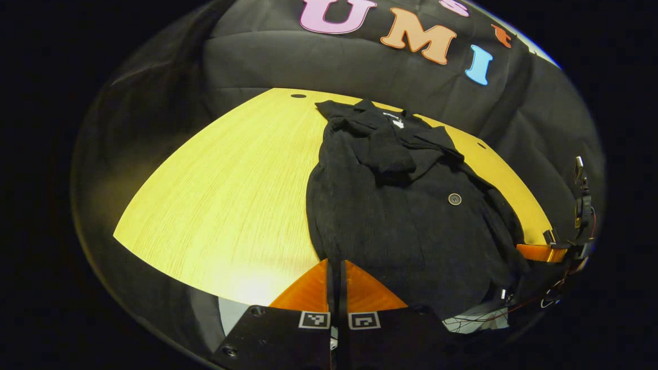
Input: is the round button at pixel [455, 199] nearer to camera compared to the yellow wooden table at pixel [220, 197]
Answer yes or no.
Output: no
